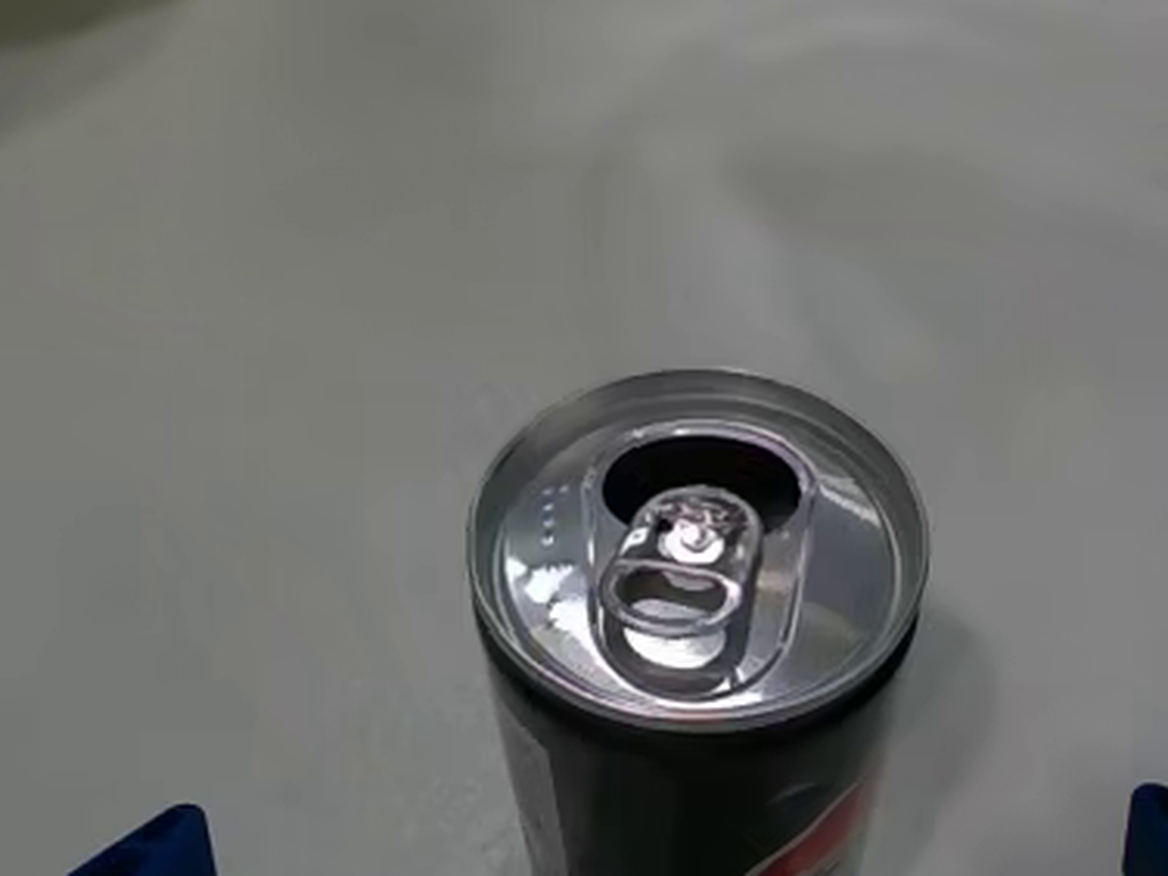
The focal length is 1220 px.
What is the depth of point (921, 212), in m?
0.354
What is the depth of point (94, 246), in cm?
34.5
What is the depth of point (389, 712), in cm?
24.1
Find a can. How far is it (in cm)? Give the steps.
Position in the image: (694, 650)
Edge pixels: (498, 708), (889, 708)
Span in the image = 889 − 498 = 391 px
True span ≈ 4.4 cm
Depth = focal length × true span ÷ span in the image = 1220 × 4.4 ÷ 391 = 13.7 cm
